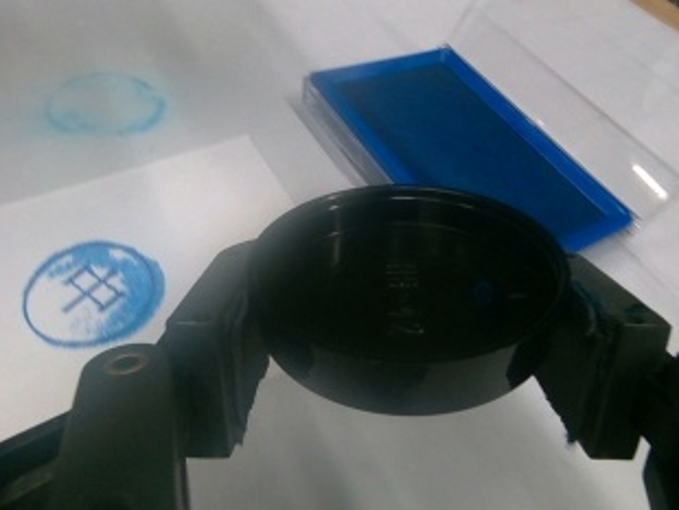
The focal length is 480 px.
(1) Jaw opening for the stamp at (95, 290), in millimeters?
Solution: Roughly 42 mm
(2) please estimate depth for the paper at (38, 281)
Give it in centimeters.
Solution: Roughly 15.4 cm
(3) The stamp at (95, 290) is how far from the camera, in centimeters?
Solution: Roughly 15.6 cm
